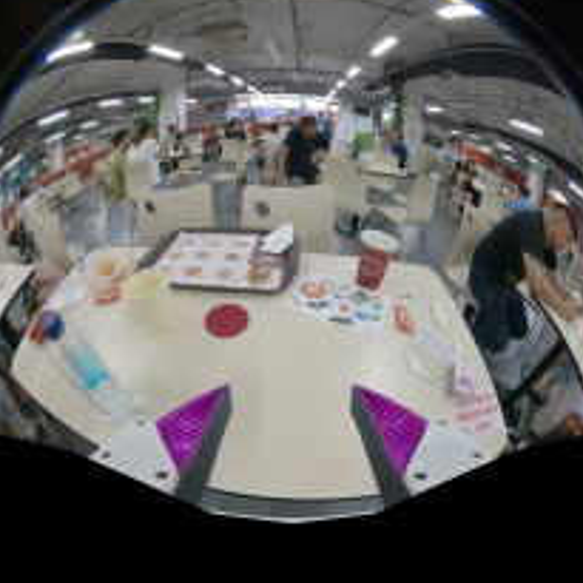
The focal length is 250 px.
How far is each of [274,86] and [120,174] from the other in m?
5.462

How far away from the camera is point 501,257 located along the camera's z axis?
2.891 ft

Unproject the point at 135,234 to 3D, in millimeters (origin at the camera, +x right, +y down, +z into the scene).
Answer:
(-1924, -710, 2557)

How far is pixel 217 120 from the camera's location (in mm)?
5616

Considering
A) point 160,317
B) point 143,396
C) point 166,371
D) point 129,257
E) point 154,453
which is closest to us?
point 154,453

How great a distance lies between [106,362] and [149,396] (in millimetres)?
134

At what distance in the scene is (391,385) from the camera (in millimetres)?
382

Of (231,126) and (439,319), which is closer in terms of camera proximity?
(439,319)

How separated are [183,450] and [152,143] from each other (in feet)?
8.353

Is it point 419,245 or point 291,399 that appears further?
point 419,245

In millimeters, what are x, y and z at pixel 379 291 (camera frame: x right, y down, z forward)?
(215, -1, 582)

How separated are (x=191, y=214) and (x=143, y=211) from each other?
22.9 centimetres

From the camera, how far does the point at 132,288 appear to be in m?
0.408

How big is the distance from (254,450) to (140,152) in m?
2.511

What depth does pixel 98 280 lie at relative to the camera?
0.496 m

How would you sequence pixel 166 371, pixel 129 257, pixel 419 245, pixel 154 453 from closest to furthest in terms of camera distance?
pixel 154 453 < pixel 166 371 < pixel 129 257 < pixel 419 245

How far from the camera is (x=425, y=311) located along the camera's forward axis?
0.537m

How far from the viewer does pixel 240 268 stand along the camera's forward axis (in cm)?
60.5

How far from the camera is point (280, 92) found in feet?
16.824

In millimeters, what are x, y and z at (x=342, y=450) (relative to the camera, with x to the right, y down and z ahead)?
(72, 226, 295)

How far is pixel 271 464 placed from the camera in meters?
0.275

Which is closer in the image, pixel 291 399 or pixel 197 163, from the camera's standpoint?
pixel 291 399

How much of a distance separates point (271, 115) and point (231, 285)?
700.4cm
